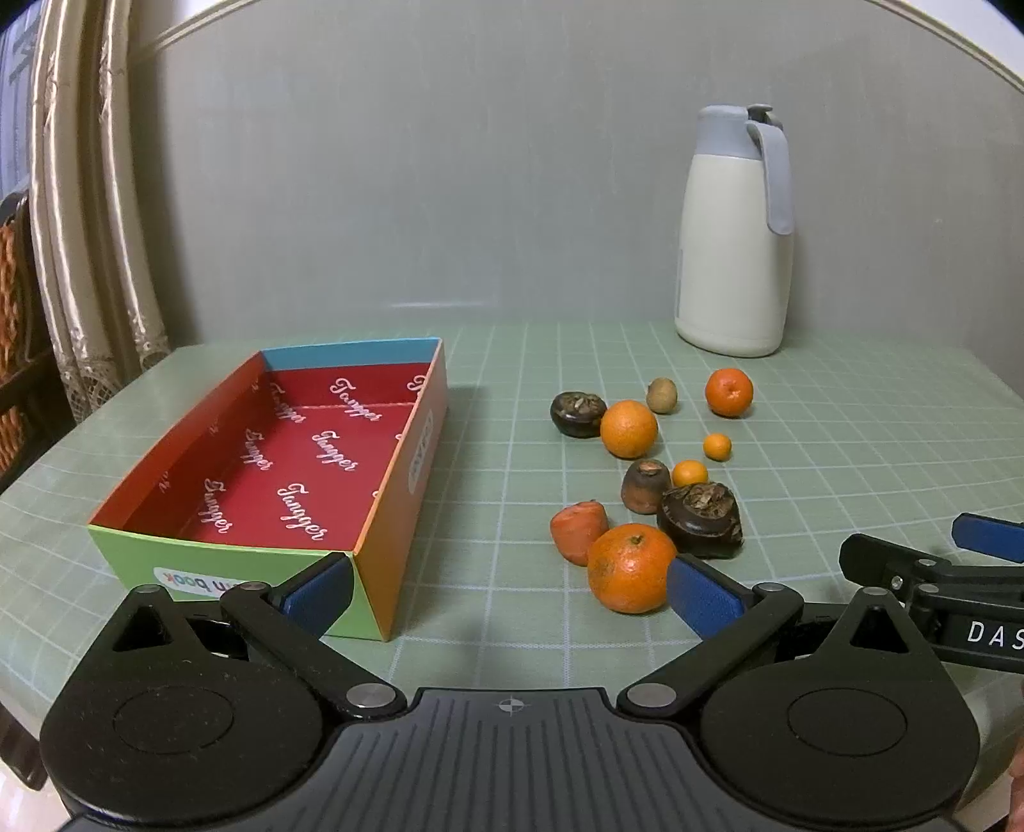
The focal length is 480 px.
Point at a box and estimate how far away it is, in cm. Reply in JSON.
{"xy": [307, 454], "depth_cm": 32.0}
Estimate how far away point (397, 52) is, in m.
0.418
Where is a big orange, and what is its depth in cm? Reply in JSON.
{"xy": [627, 561], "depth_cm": 18.8}
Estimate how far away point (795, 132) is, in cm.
40.9
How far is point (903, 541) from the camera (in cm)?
21.2
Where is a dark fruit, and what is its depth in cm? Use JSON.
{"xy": [577, 414], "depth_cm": 32.1}
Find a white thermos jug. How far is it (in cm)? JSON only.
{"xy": [737, 203], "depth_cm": 36.6}
